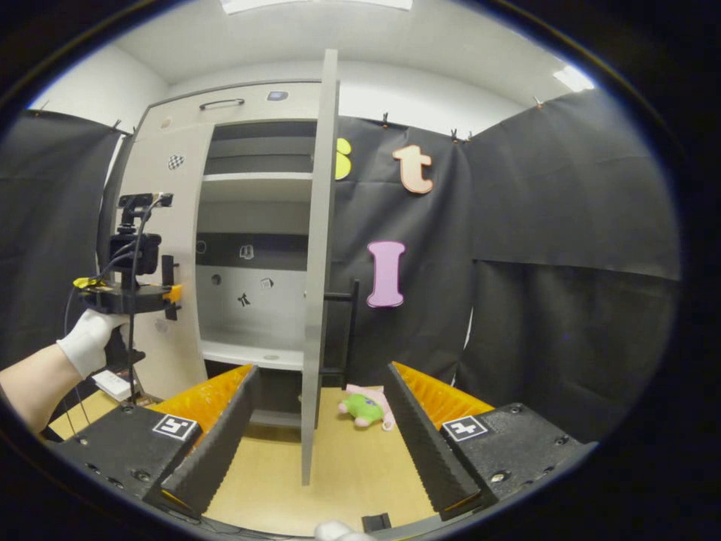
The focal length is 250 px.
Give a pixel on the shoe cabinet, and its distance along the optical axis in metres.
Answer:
(229,225), 0.705 metres

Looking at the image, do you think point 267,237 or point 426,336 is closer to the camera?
point 267,237

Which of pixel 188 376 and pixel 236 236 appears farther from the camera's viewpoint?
pixel 236 236

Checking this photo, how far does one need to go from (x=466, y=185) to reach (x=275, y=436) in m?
1.469

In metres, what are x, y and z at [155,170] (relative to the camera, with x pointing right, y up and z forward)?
(-0.445, 0.269, 0.348)

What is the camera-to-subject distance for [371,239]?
1.028 m

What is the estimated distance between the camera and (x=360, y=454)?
538 mm

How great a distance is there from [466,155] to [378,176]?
56.8 cm

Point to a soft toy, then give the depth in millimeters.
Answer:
(366, 407), 688 millimeters

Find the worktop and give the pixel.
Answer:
(349, 466)

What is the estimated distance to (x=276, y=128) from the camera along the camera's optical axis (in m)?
0.453

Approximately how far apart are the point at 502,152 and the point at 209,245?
130.5cm

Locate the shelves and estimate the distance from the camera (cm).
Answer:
(255, 177), 41.0 cm

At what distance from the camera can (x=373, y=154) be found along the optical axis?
1.020 metres

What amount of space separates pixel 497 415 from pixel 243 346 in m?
0.673

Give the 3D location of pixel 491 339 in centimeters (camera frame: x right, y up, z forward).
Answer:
(62.3, -34.8, 96.1)

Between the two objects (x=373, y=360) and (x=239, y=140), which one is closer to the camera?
(x=239, y=140)

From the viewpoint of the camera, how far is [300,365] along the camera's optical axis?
501mm

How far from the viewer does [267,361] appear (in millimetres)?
502

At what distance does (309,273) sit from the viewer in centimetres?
20.2

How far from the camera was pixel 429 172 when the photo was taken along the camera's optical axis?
106.3cm
